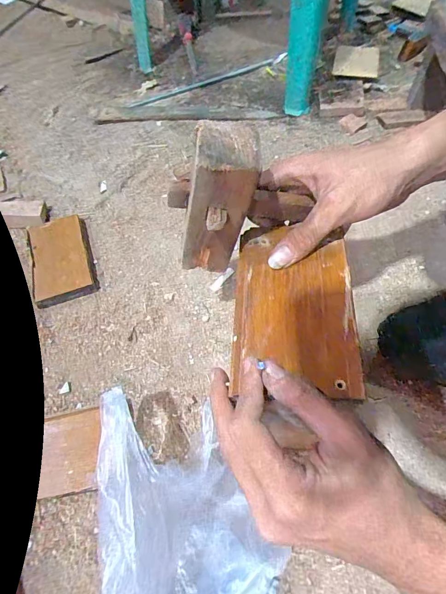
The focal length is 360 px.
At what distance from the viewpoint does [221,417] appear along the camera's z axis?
0.740ft

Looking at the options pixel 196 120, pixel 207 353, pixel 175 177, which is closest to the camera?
pixel 207 353

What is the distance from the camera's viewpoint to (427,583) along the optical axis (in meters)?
0.176

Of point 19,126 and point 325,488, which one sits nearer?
point 325,488

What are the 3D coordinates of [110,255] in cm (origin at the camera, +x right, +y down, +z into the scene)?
(-15.9, -5.9, 51.3)

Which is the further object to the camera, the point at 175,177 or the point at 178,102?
the point at 178,102

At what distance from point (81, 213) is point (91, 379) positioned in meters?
0.269

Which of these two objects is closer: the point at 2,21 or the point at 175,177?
the point at 175,177

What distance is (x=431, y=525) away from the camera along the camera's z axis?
186 millimetres

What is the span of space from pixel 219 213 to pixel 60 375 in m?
0.301

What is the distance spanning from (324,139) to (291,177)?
0.403 metres

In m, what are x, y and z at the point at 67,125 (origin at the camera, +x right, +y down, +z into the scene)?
(-0.302, -0.334, 0.700)

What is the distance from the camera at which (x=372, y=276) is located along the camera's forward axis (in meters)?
0.456

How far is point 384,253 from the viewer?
0.472 metres

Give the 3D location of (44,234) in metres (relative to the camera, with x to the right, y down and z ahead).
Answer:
(-0.256, -0.090, 0.518)

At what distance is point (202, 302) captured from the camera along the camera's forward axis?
1.514 ft

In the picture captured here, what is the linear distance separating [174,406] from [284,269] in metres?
0.214

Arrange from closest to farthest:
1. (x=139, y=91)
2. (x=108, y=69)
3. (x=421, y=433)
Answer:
(x=421, y=433), (x=139, y=91), (x=108, y=69)

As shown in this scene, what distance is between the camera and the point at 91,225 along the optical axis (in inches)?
21.37

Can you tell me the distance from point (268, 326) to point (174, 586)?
207 millimetres

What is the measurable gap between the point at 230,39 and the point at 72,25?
53.0cm

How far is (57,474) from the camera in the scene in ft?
1.154

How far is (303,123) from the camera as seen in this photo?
0.661 meters
